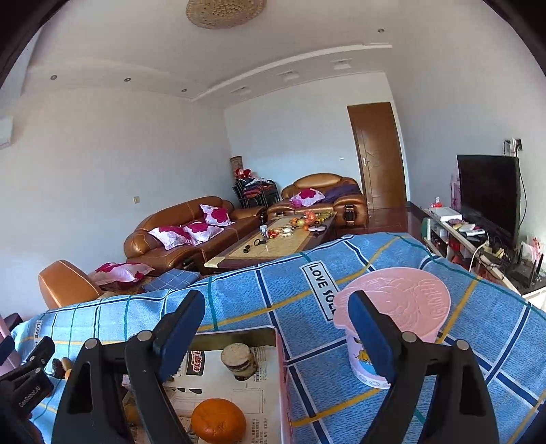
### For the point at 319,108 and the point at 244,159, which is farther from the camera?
The point at 244,159

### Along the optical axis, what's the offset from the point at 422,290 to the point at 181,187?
2.89m

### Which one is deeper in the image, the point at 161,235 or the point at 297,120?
The point at 297,120

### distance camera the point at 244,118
4.01m

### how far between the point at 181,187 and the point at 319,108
2.97m

